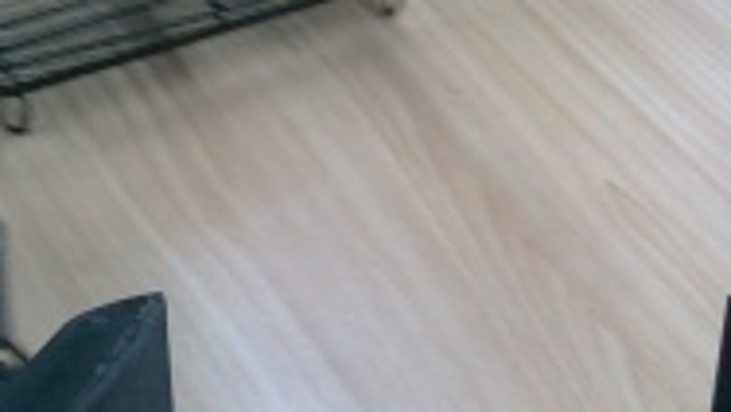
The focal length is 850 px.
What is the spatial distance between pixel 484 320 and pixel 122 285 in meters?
0.141

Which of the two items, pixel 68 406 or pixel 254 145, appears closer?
pixel 68 406

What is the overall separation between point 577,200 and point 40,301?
22.7 cm

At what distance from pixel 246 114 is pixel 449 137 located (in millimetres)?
92

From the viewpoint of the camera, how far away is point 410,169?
0.377 meters

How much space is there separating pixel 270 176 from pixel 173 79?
0.074 meters

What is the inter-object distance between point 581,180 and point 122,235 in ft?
0.657

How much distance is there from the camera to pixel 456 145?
0.389m

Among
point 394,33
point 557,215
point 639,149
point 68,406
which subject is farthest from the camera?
point 394,33

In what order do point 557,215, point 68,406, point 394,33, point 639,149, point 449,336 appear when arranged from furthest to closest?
1. point 394,33
2. point 639,149
3. point 557,215
4. point 449,336
5. point 68,406

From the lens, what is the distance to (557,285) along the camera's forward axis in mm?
343

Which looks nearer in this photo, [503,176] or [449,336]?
[449,336]

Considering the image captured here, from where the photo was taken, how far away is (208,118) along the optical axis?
38.5cm

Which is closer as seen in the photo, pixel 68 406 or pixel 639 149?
pixel 68 406

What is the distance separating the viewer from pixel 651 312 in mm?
339

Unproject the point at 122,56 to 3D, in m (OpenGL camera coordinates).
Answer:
(-0.108, 0.066, -0.385)

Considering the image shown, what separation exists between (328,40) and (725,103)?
0.199 metres

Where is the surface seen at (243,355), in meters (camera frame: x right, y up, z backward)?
(-0.045, -0.056, -0.310)

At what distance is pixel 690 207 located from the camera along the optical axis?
1.239 ft

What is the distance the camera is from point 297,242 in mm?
345

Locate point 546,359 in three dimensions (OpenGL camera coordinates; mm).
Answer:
(70, -59, -320)

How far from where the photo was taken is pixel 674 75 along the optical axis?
0.436 m

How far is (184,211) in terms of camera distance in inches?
13.83
